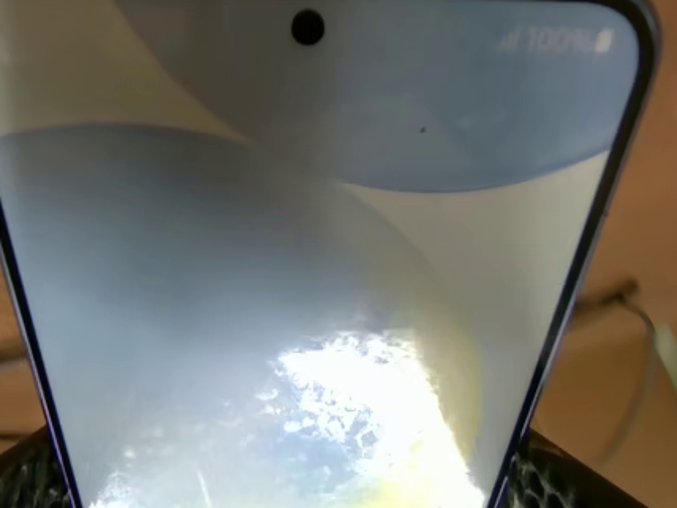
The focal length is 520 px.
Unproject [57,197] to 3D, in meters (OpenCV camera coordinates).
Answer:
(-0.034, -0.007, 0.059)

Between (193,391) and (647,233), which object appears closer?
(193,391)

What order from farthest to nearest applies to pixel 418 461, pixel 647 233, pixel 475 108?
1. pixel 647 233
2. pixel 418 461
3. pixel 475 108

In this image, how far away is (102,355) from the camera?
0.229 ft

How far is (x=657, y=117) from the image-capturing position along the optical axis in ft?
0.47

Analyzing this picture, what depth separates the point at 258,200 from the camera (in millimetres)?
62

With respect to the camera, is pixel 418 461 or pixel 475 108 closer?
pixel 475 108

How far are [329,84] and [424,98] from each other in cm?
1.1

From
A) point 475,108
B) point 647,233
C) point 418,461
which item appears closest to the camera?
point 475,108

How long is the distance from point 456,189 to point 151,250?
0.127 ft

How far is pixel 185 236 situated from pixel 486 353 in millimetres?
46

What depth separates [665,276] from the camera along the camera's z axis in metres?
0.39

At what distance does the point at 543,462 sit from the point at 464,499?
17 millimetres

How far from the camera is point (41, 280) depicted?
6.3 cm

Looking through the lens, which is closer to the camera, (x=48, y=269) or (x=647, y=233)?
(x=48, y=269)

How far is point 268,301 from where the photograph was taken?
69 mm

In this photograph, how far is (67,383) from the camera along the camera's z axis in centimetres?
7.1

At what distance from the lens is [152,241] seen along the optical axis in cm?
6.3

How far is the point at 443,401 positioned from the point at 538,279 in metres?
0.02

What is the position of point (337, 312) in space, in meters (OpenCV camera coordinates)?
(0.000, 0.008, 0.071)

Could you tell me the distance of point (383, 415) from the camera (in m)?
0.08

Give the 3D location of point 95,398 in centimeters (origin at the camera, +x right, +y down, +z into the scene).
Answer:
(-3.6, 2.1, 7.3)
